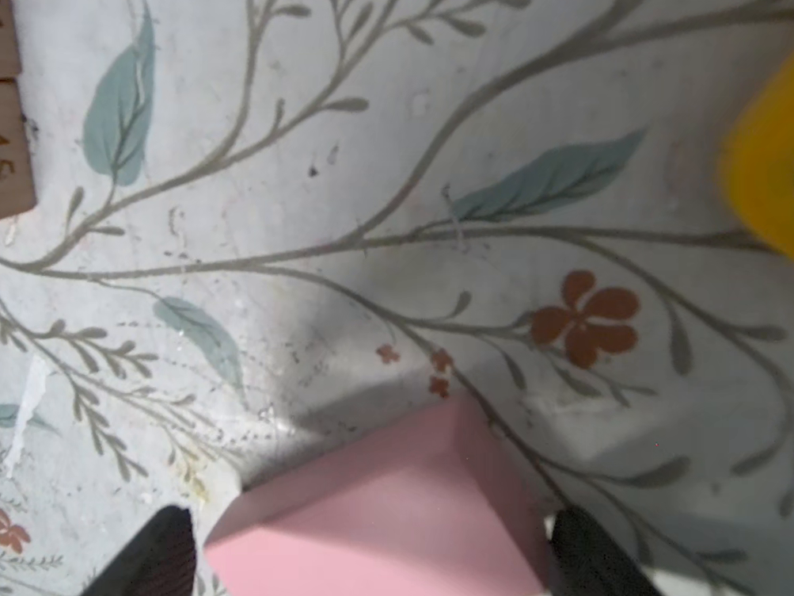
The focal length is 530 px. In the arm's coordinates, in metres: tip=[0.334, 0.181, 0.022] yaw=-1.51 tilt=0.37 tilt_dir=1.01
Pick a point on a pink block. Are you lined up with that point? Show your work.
Pink block: pixel (386, 542)
Going straight down, the gripper lands at: (367, 536)
Error right in the picture ≈ 0.004 m
Error up in the picture ≈ 0.001 m
Picture right, in the arm's axes = (cos(yaw), sin(yaw)) = (cos(-1.51), sin(-1.51)) = (0.061, -0.998)
Picture up, in the arm's axes = (-sin(yaw), cos(yaw)) = (0.998, 0.061)
Move = error right × picture right + error up × picture up = 0.004 × (0.061, -0.998) + 0.001 × (0.998, 0.061) = (0.001, -0.004) m
New position = tip + move = (0.334, 0.181) + (0.001, -0.004) = (0.335, 0.177) m
Distance to move = √(0.001² + (-0.004)²) = 0.004 m
Lined up (within 0.02 m)? 0.004 < 0.02, so yes
